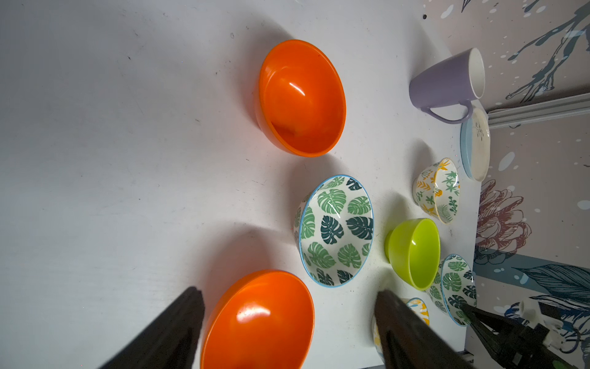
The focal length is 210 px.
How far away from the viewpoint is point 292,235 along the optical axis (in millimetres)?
267

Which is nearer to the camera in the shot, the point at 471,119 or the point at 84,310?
the point at 84,310

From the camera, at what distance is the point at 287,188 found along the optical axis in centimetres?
26.5

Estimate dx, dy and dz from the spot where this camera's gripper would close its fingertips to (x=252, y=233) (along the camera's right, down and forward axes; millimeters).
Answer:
(-45, 7, 144)

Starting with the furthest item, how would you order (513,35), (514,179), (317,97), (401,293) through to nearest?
1. (514,179)
2. (513,35)
3. (401,293)
4. (317,97)

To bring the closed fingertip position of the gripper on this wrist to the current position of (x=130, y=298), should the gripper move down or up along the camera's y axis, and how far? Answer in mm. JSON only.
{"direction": "down", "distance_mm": 44}

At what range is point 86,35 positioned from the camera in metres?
0.164

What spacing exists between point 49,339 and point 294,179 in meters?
0.243

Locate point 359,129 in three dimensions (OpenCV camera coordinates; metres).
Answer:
(0.114, -0.080, 0.345)

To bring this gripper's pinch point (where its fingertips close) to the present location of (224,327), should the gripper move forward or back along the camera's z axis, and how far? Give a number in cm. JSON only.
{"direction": "forward", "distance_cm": 10.0}

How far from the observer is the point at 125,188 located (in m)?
0.177

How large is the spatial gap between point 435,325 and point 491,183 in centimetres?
51.4

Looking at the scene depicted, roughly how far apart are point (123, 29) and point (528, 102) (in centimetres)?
108.2

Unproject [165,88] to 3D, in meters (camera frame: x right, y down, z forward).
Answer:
(-0.118, -0.081, 0.193)

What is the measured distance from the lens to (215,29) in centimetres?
21.9

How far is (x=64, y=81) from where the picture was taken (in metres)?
0.157

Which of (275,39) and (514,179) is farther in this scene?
(514,179)

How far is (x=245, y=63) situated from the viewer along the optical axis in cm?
23.7

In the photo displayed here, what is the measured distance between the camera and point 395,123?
40.3cm

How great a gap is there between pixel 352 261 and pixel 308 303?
0.077 metres

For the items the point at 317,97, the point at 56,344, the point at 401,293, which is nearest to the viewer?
the point at 56,344

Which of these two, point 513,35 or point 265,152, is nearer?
point 265,152

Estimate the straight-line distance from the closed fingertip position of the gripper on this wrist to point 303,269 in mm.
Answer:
191

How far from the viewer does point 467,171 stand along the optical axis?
59.8 centimetres

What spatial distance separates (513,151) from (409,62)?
0.570 meters

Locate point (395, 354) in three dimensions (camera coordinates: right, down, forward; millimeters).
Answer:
(40, 63, 80)

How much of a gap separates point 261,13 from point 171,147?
185 millimetres
